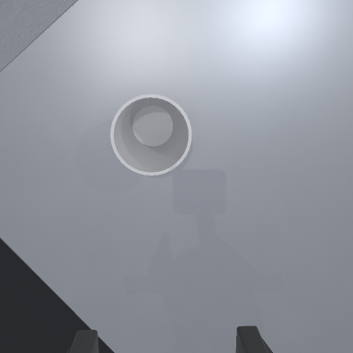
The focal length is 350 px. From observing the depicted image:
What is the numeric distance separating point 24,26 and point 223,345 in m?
0.947

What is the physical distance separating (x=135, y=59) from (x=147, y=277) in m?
0.269

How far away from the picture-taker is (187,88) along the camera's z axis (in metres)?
0.403

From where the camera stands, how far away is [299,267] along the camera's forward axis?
465 mm

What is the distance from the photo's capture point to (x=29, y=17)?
96.8 centimetres

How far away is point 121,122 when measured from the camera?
0.348 metres

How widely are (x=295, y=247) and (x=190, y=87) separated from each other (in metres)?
0.239

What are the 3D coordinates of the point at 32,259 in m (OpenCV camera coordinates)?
(-0.184, 0.105, 0.445)

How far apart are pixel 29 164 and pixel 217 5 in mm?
280

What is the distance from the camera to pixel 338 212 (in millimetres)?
449

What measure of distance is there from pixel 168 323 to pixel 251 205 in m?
0.195

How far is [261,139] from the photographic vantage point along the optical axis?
422 millimetres

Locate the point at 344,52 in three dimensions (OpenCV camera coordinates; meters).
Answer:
(0.186, -0.138, 0.402)

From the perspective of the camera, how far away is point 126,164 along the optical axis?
332mm

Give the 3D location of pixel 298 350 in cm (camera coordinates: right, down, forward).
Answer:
(16.7, 23.8, 49.6)

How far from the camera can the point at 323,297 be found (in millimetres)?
477

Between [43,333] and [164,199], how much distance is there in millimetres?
561

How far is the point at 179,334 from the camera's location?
18.96 inches
